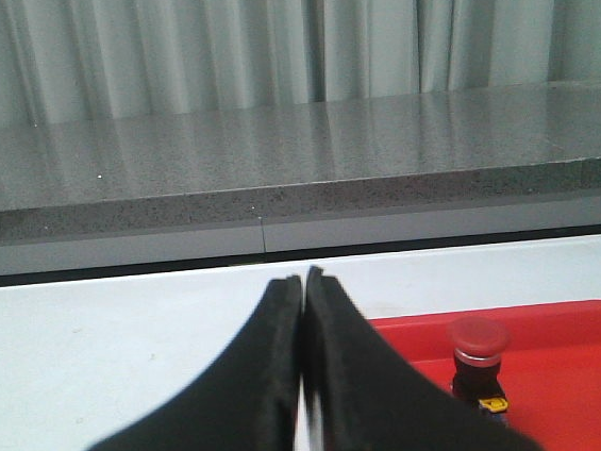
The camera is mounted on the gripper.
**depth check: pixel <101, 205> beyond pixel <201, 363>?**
Yes.

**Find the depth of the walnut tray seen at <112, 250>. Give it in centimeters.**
Not in this picture.

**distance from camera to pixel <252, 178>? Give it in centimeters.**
64.0

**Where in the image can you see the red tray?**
<578, 384>

